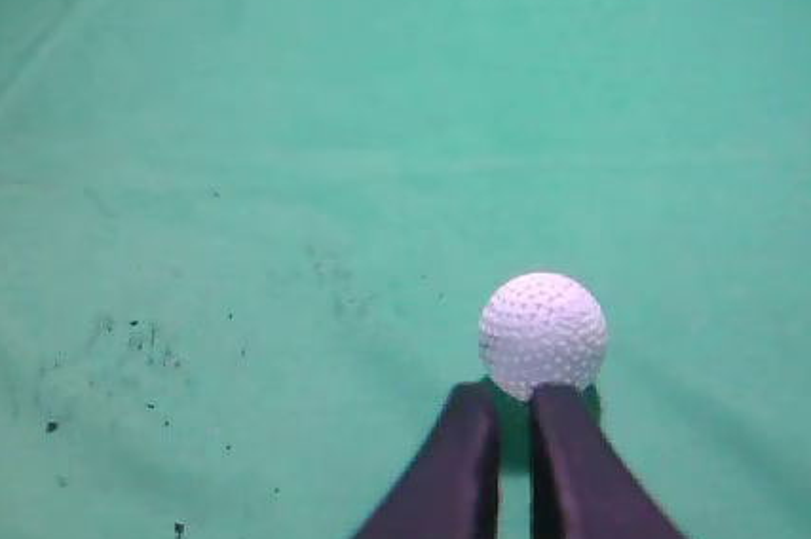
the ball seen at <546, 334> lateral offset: 0.014 meters right
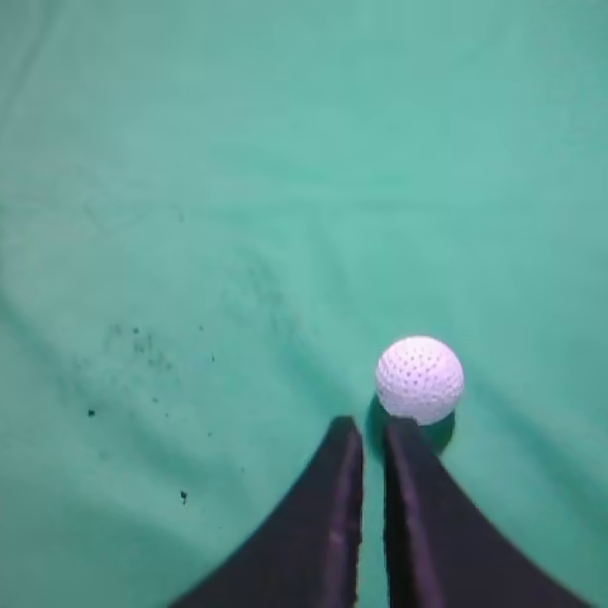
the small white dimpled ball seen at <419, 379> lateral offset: 0.025 meters right
